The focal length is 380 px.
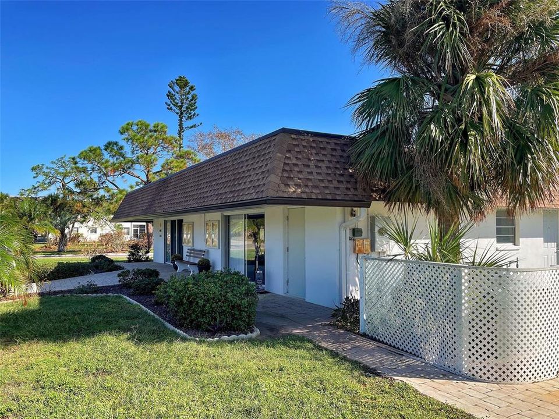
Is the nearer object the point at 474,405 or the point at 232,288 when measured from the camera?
the point at 474,405

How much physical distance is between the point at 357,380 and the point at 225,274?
3.88 metres

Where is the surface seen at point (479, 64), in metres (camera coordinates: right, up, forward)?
(3.73, 2.71, 7.16)

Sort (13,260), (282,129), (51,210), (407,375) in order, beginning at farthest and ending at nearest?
1. (51,210)
2. (282,129)
3. (13,260)
4. (407,375)

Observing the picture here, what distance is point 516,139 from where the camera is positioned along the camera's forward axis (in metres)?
6.76

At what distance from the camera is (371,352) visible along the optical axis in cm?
587

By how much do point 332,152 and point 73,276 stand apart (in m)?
12.7

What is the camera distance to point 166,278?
47.5ft

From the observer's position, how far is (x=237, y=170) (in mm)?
9492

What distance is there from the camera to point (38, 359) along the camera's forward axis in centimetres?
548

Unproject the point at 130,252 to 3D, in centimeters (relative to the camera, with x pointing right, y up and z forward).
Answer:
(-896, -258, 2311)

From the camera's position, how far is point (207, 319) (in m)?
6.71

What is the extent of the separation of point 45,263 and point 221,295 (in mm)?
17617

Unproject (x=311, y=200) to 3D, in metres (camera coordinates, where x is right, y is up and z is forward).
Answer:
(0.62, 0.18, 7.52)

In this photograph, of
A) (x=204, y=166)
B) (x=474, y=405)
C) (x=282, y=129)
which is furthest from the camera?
(x=204, y=166)

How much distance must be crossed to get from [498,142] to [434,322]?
126 inches

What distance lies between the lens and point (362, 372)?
16.5ft

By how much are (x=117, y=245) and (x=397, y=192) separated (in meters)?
30.3

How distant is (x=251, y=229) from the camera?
481 inches

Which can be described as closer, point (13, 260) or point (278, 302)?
point (13, 260)

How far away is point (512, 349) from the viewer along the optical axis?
188 inches

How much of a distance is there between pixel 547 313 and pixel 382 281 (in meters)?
2.31

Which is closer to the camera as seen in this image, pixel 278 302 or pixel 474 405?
pixel 474 405
